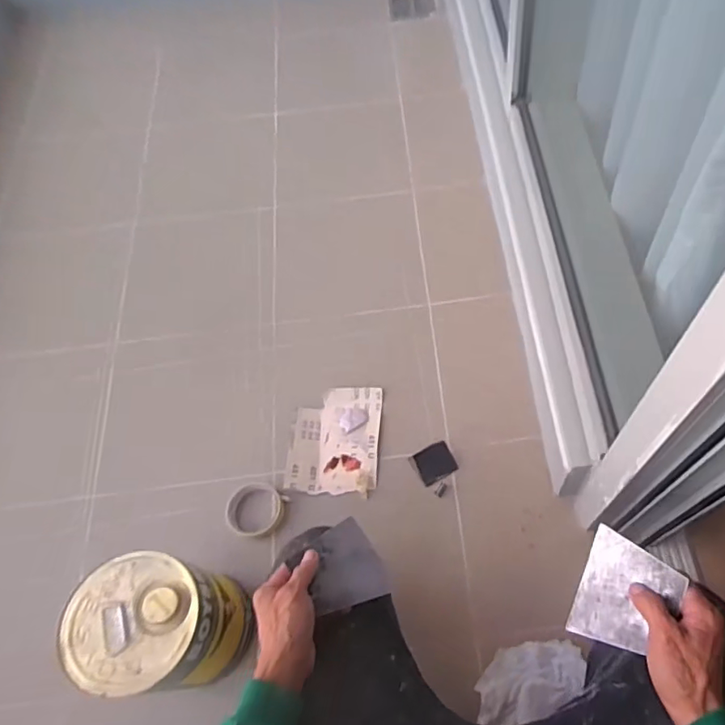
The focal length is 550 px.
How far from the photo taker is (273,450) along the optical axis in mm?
959

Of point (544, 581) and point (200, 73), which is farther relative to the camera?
point (200, 73)

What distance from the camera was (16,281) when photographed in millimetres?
1209

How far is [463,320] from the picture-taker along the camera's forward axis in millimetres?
1093

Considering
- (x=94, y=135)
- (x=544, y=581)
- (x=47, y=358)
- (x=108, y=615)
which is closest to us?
(x=108, y=615)

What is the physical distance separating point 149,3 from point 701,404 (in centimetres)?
165.9

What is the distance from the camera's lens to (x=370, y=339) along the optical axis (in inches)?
43.09

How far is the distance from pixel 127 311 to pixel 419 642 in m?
0.809

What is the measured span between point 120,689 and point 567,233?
0.862 meters

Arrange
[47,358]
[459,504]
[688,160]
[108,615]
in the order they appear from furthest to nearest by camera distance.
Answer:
[47,358]
[459,504]
[108,615]
[688,160]

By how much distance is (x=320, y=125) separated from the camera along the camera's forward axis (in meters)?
1.338

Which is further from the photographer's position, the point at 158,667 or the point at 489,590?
the point at 489,590

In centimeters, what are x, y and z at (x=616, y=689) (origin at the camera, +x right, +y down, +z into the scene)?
(25.8, 33.3, 50.3)

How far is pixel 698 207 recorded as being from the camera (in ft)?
2.012

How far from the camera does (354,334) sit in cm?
110.8

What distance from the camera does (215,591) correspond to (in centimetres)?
73.4

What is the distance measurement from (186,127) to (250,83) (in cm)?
18.9

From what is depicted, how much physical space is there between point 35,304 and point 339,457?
2.329ft

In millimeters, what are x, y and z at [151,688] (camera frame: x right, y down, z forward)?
(-227, 367, 638)

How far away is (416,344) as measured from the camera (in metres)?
1.048

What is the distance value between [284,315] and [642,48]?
733mm

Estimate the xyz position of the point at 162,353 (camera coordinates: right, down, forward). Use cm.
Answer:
(-35.5, -1.1, 110.2)

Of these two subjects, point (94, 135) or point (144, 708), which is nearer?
point (144, 708)
